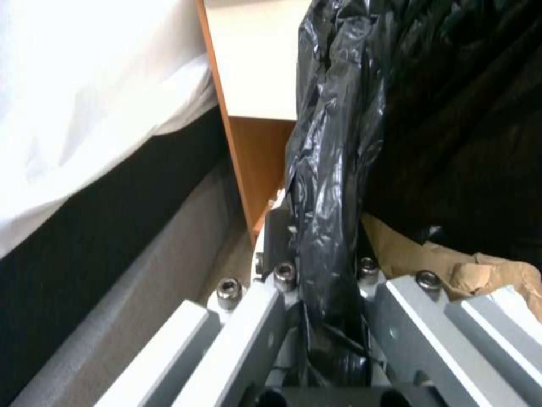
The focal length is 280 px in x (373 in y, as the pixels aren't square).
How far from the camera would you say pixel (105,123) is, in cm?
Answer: About 32.2 cm
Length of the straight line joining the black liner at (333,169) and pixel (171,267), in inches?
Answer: About 18.6 in
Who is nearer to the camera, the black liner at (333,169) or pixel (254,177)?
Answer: The black liner at (333,169)
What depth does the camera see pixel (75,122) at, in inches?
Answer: About 11.6 in
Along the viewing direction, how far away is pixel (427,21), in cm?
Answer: About 13.1 cm
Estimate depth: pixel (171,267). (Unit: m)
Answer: About 0.499 m
